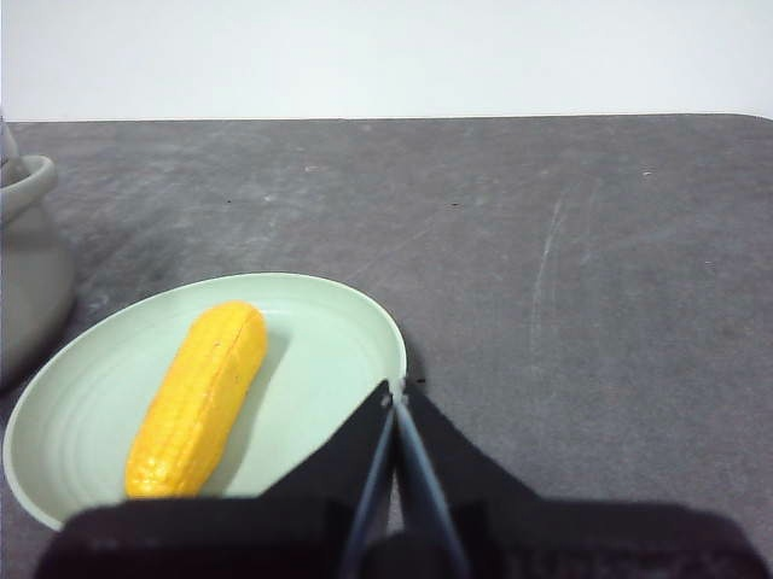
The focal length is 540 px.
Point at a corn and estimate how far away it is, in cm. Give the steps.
Pixel: (181, 439)
Edge pixels: (160, 387), (234, 420)
Size in the image = sqrt((234 - 160)^2 + (420 - 387)^2) = 81 px
True size: about 3.9 cm
Depth = focal length * true size / size in the image = 540 * 3.9 / 81 = 26.0 cm
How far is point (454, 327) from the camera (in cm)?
35.8
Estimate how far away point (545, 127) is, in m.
0.70
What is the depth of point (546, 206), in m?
0.51
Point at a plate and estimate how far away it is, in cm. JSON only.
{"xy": [336, 344], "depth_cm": 33.7}
